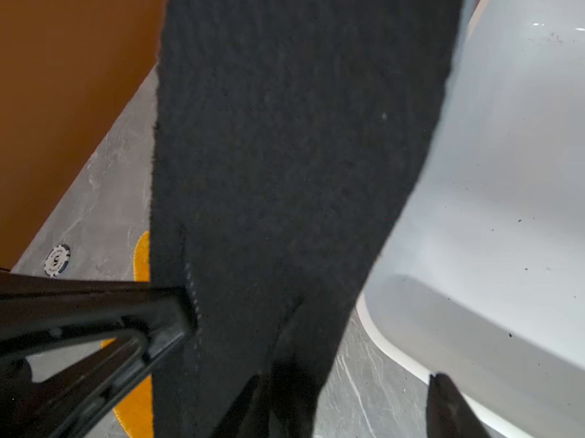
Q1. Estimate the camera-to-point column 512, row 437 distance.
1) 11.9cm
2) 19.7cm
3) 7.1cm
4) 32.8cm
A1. 2

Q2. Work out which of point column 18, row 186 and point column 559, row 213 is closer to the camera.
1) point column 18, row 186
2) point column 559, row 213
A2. 2

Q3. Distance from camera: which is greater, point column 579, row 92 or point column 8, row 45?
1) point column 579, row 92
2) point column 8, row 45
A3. 2

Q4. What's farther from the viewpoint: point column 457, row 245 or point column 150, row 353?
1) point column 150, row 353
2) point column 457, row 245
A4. 2

